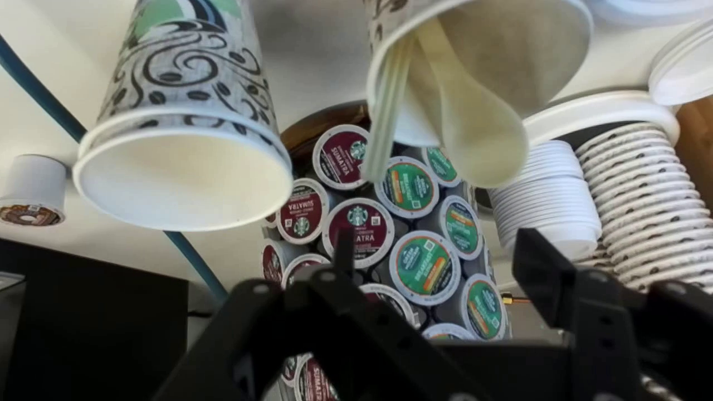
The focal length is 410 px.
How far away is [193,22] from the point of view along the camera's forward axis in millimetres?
179

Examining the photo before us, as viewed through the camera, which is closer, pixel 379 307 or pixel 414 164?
pixel 379 307

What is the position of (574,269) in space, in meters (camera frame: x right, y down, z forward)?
(0.068, 0.021, 0.128)

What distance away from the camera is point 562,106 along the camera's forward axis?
364 millimetres

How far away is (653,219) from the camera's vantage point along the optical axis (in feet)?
1.183

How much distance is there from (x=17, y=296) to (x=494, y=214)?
0.519 meters

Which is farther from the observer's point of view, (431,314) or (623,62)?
(623,62)

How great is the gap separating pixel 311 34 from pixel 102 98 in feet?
0.511

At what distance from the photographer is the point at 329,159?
300mm

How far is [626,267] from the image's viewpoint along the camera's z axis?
1.212 ft

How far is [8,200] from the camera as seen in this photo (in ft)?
1.051

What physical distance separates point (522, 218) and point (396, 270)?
172mm

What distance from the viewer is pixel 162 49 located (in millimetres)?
167

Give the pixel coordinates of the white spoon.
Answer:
(484, 136)

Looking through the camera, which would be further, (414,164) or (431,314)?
(414,164)

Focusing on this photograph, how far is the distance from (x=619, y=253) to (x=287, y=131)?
12.52 inches

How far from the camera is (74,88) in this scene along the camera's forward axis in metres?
0.275

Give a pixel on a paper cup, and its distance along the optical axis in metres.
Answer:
(523, 50), 0.171 metres

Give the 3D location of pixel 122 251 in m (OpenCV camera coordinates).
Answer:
(-0.304, 0.064, 0.527)
